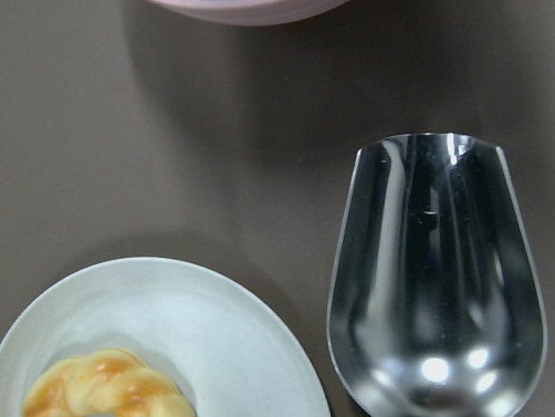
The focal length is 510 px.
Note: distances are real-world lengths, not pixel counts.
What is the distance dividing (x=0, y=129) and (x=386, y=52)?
23.8 centimetres

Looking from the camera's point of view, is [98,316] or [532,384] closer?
[532,384]

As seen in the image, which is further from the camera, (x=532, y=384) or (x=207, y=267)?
(x=207, y=267)

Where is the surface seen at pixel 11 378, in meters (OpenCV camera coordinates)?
(-0.154, 0.099, 0.302)

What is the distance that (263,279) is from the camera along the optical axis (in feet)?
0.95

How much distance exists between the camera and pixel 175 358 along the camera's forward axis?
0.29 meters

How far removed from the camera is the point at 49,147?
0.32 metres

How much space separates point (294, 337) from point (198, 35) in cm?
18.0

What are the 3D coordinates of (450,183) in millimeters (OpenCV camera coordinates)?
(86, -13, 251)

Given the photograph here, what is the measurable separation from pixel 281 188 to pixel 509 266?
0.13 m

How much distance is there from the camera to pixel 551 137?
0.26 metres

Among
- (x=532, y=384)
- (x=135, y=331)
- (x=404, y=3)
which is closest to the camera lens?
(x=532, y=384)

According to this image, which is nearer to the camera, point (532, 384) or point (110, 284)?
point (532, 384)

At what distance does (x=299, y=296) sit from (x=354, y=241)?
2.15 inches

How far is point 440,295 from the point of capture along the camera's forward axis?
242 millimetres

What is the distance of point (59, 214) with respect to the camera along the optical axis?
1.039 feet

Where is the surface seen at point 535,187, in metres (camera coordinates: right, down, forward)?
(0.134, -0.011, 0.260)

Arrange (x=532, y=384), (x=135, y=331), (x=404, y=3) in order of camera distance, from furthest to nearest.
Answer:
(x=135, y=331) > (x=404, y=3) > (x=532, y=384)

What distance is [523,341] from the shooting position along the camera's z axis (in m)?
0.23

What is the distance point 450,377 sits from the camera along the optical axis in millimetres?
235

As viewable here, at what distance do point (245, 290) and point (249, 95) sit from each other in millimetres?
110

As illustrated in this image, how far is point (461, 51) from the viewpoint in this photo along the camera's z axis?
10.62 inches
